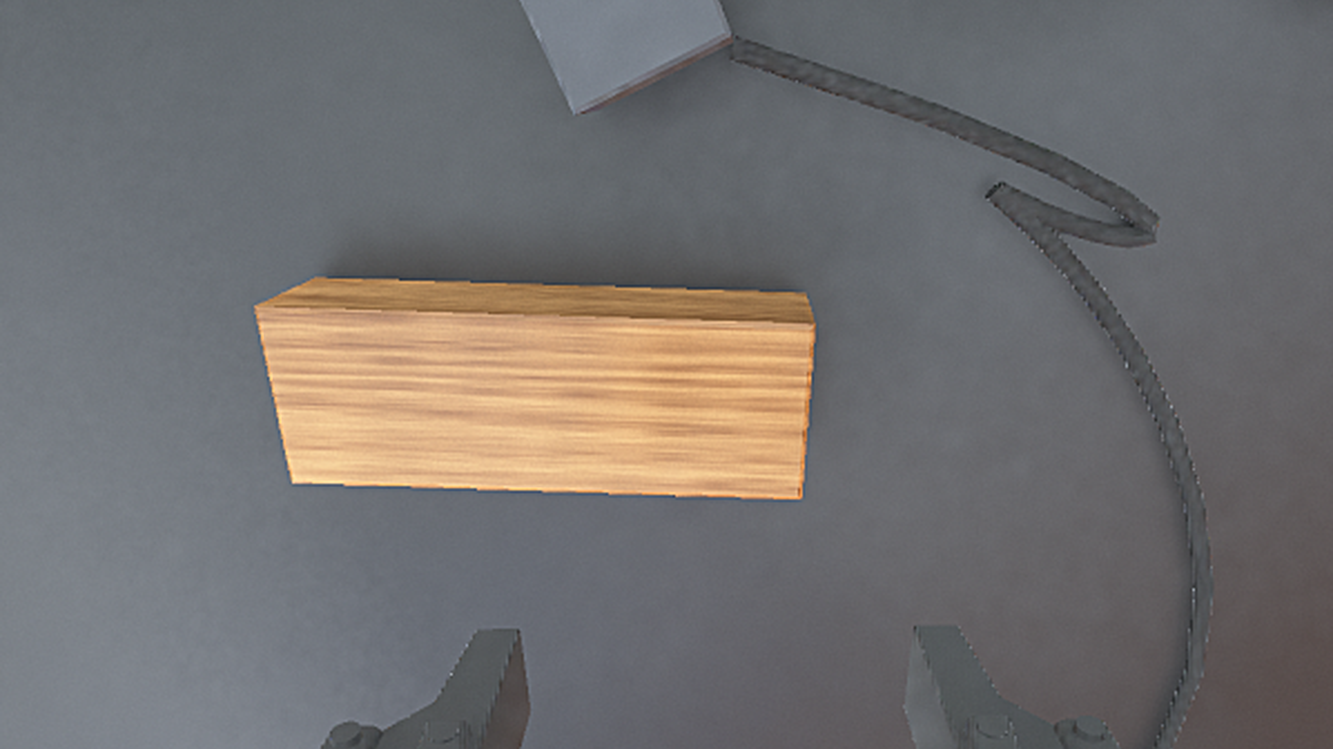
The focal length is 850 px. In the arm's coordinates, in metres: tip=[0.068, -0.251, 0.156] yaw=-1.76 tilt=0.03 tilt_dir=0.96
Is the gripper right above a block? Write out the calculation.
Block: pixel (542, 386)
Spot straight below the gripper: (724, 454)
Offset right in the picture ≈ -0.045 m
Offset up in the picture ≈ 0.034 m
Picture right, in the arm's axes = (cos(yaw), sin(yaw)) = (cos(-1.76), sin(-1.76)) = (-0.188, -0.982)
Picture up, in the arm's axes = (-sin(yaw), cos(yaw)) = (0.982, -0.188)
Move = offset right × picture right + offset up × picture up = -0.045 × (-0.188, -0.982) + 0.034 × (0.982, -0.188) = (0.042, 0.038) m
New position = tip + move = (0.068, -0.251) + (0.042, 0.038) = (0.110, -0.213) m
Length of the move = √(0.042² + 0.038²) = 0.057 m
Lined up (within 0.02 m)? 0.057 ≥ 0.02, so no
